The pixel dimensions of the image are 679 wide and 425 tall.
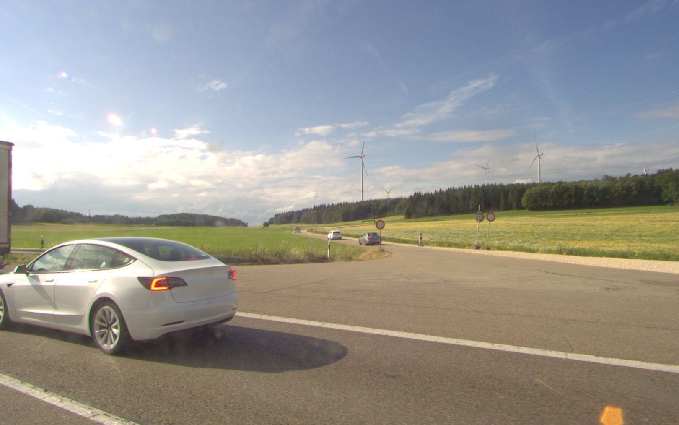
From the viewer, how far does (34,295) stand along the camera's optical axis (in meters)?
5.73

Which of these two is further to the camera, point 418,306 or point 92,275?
point 418,306

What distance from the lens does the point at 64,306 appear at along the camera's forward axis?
541 centimetres

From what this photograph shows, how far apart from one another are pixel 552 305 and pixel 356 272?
8.09 m

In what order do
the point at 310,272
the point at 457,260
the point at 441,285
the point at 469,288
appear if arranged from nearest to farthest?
the point at 469,288
the point at 441,285
the point at 310,272
the point at 457,260

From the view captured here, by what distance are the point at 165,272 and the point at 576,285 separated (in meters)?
11.5

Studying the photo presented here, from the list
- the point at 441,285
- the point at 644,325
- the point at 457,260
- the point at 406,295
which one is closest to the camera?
the point at 644,325

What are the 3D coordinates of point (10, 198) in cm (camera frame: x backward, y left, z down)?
(-1114, 932, -39)

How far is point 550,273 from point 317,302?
34.9 feet

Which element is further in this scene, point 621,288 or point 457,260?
point 457,260

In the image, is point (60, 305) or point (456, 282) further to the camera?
point (456, 282)

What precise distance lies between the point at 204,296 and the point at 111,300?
4.23 feet

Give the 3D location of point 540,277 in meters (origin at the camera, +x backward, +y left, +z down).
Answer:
(-14.42, -6.82, 2.13)

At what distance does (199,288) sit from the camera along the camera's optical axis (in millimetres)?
5335

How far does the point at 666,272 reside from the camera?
16415 millimetres

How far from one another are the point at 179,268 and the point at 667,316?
8434 mm

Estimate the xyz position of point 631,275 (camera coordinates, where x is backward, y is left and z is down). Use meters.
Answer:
(-15.10, -10.30, 2.14)

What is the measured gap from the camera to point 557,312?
315 inches

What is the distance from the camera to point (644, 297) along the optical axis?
1003cm

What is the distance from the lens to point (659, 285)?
1224 cm

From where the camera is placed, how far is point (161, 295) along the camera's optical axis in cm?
483

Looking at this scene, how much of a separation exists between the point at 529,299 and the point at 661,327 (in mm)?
2897

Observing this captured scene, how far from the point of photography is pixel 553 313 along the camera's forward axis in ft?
26.0
